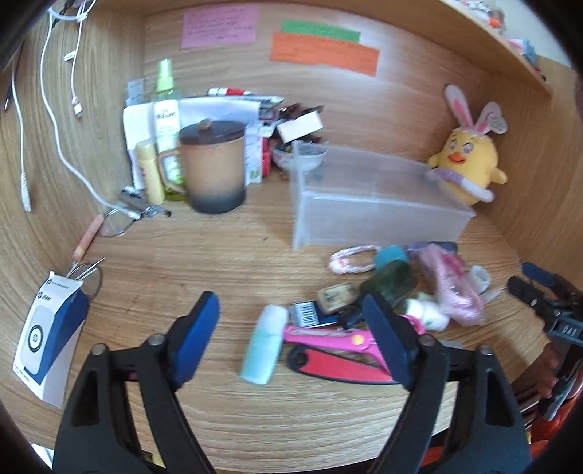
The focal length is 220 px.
Next: the point at (x=230, y=146) or the point at (x=117, y=331), which is closer to the camera?
(1) the point at (x=117, y=331)
(2) the point at (x=230, y=146)
-> (1)
Measure how far the point at (x=338, y=124) and the point at (x=230, y=146) are from each other.
(1) 272 millimetres
(2) 1186 millimetres
(3) 130 millimetres
(4) 568 millimetres
-> (1)
How far do you reckon the point at (x=156, y=144) is from the point at (x=168, y=224)?
(1) 215 millimetres
(2) 116 millimetres
-> (2)
the point at (x=338, y=124) further from lens than the point at (x=204, y=116)
(1) No
(2) Yes
-> (2)
